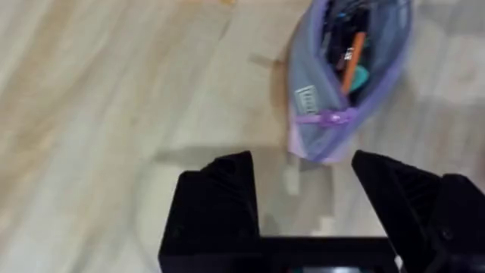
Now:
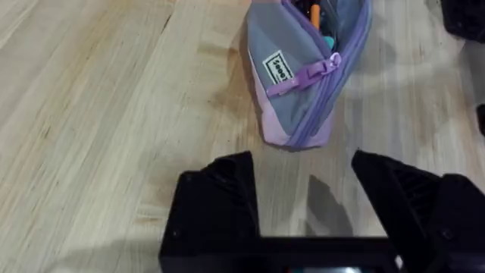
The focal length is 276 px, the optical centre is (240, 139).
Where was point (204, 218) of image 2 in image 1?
on the gripper
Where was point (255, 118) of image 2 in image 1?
[284, 131]
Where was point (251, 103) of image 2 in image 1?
[284, 114]
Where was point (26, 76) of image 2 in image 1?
[119, 73]
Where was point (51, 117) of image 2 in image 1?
[135, 110]
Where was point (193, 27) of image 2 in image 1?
[248, 35]
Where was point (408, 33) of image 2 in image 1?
[464, 52]
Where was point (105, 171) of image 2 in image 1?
[169, 155]
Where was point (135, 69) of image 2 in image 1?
[196, 74]
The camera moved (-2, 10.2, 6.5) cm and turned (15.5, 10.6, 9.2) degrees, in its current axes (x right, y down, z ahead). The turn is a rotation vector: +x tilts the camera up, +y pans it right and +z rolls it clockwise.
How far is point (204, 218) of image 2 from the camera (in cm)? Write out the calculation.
Match in image 1: it moves with the camera, so can't triangulate
Depth: about 13.0 cm
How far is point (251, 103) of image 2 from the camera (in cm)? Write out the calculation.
Match in image 1: (284, 114)
Lens distortion: small
Without the rotation = (284, 114) rotated by (-15.5, -10.6, -9.2) degrees = (234, 186)
Parallax in y = 186 - 103 = 83 px
Pixels from centre = 186 - 139 = 47 px
Depth = (focal length * move down - pixels from centre * move ahead) / parallax = (276 * 10.2 - 47 * 6.5) / 83 = (2815.2 - 305.5) / 83 = 2509.7 / 83 = 30.2 cm
